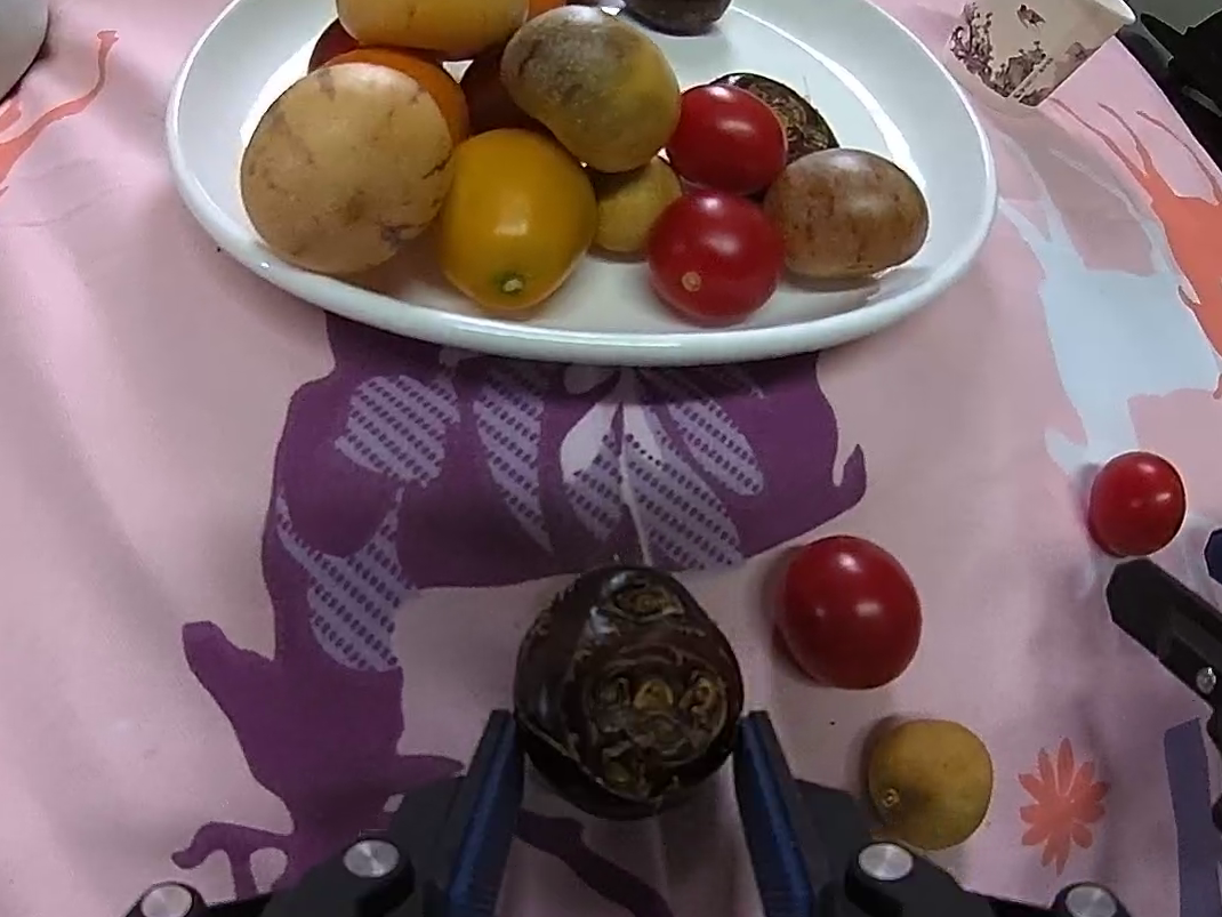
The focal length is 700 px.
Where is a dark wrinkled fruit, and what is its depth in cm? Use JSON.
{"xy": [626, 698], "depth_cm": 11.1}
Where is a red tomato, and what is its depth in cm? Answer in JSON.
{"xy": [845, 611], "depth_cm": 13.1}
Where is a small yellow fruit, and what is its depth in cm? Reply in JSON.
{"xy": [929, 781], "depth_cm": 12.6}
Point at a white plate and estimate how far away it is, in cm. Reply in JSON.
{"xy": [854, 17], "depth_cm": 20.9}
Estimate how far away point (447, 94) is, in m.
0.13
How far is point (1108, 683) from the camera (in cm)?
16.1
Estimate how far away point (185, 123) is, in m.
0.13
